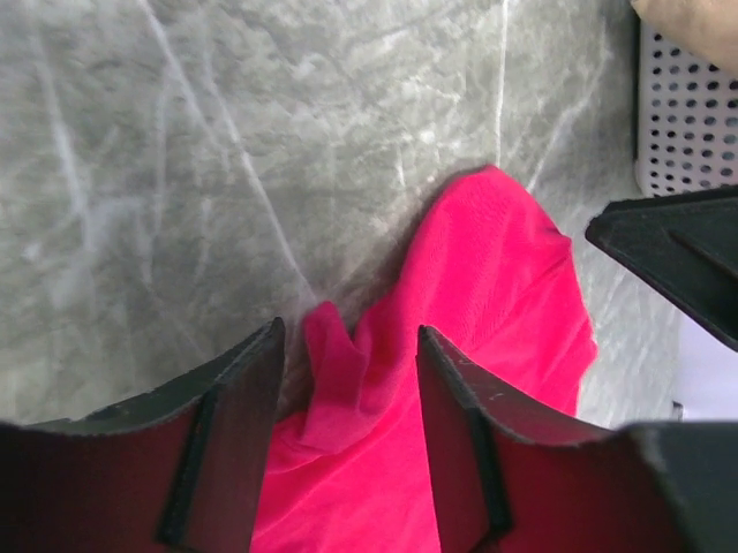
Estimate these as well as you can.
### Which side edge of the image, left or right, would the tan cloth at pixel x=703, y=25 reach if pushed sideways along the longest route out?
Left

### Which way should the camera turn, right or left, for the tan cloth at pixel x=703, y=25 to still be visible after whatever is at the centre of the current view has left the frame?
Right

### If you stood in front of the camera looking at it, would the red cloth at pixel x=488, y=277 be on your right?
No

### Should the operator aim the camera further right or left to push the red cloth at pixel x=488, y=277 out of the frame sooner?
Left

